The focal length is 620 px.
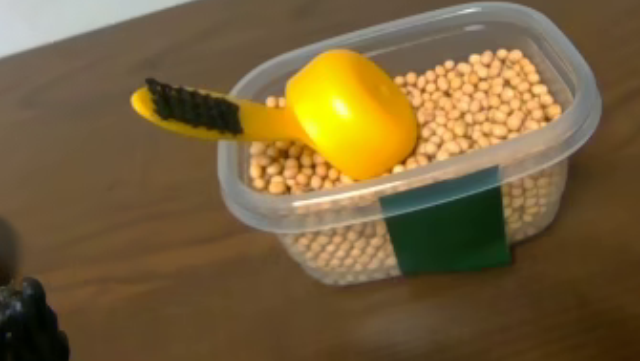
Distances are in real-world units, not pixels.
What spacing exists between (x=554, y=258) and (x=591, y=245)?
0.017m

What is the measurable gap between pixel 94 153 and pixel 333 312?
0.235 m

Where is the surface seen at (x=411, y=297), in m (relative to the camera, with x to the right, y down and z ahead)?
(0.041, 0.051, 0.278)

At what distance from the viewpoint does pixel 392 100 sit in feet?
0.888

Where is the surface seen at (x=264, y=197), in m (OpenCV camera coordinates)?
(-0.021, 0.006, 0.243)

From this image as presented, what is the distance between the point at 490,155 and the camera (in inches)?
8.91

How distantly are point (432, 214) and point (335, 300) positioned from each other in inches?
2.90

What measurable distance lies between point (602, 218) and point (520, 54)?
8.5 cm

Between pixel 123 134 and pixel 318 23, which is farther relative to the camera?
pixel 318 23

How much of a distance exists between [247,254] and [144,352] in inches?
2.58

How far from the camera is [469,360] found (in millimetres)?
250

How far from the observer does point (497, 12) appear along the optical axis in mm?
291

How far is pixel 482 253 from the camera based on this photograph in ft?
0.873

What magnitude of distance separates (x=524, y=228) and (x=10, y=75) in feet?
1.626

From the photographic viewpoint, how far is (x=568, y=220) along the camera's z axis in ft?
0.931

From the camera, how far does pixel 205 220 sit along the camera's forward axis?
1.161ft

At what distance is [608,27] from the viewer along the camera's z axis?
1.254 ft

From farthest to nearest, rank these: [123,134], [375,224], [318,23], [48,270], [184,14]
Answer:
[184,14], [318,23], [123,134], [48,270], [375,224]

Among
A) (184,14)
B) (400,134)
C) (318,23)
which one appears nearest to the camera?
(400,134)

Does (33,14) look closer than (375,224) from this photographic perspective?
No

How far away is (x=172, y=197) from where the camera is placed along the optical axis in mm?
377

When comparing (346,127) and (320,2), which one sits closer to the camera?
(346,127)

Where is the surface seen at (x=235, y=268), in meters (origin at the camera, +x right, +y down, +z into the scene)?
(-0.042, 0.043, 0.320)
